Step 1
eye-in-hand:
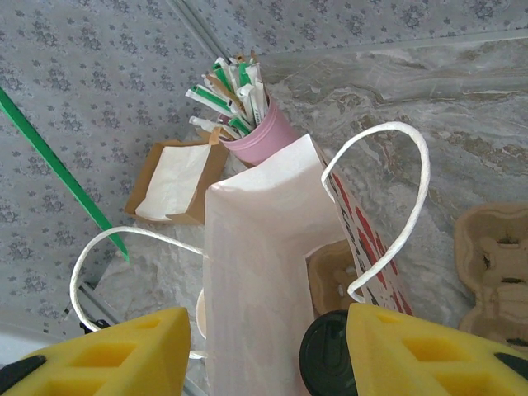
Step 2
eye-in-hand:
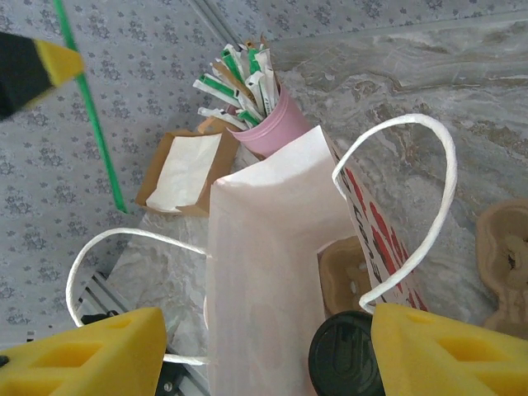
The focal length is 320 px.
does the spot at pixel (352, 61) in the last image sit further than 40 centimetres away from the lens Yes
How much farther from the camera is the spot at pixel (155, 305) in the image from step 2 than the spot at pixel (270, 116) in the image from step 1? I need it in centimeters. 15.1 centimetres
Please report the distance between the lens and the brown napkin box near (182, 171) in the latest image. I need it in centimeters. 75.2 centimetres
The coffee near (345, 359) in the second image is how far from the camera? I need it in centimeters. 28.3 centimetres
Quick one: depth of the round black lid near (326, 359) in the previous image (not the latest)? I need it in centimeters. 30.0 centimetres
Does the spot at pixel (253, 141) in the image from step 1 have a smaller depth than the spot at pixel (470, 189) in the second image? No
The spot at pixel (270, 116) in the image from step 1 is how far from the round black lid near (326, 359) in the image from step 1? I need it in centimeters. 33.8 centimetres
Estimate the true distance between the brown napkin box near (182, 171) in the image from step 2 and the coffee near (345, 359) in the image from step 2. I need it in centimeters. 57.5 centimetres
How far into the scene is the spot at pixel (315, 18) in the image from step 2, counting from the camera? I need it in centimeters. 72.5 centimetres
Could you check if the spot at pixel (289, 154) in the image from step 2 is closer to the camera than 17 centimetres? No
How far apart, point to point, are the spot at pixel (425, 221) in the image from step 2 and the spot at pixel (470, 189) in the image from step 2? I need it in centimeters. 7.0 centimetres
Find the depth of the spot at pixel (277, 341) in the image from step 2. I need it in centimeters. 29.5 centimetres
